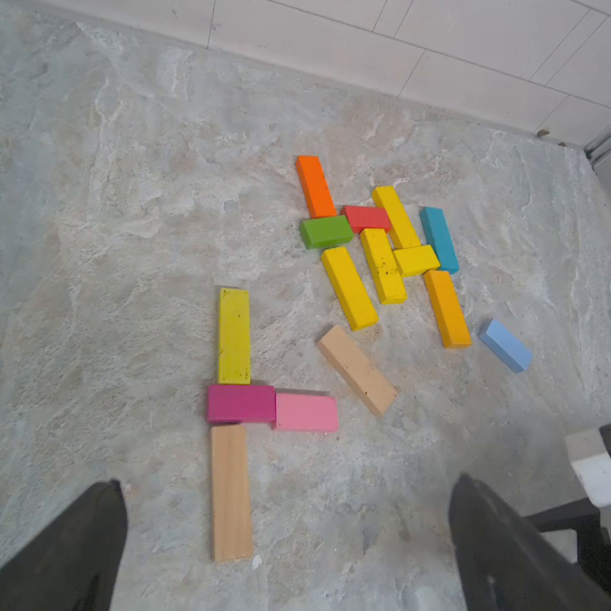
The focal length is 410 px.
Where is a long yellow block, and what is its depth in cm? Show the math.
Position in the image: (337, 260)
Edges: (331, 248), (366, 326)
Span in pixels = √((366 − 331)² + (326 − 248)²) = 85 px
Actual span ≈ 8.7 cm
Depth = focal length × actual span / span in pixels = 410 × 8.7 / 85 = 42.0 cm
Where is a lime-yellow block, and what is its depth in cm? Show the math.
Position in the image: (235, 298)
Edges: (234, 289), (234, 383)
Span in pixels = 383 − 289 = 94 px
Actual span ≈ 8.2 cm
Depth = focal length × actual span / span in pixels = 410 × 8.2 / 94 = 35.8 cm
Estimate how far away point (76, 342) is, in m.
0.340
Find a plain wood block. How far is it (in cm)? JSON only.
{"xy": [227, 436], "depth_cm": 33.1}
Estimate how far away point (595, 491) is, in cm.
22.8
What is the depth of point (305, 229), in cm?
45.5
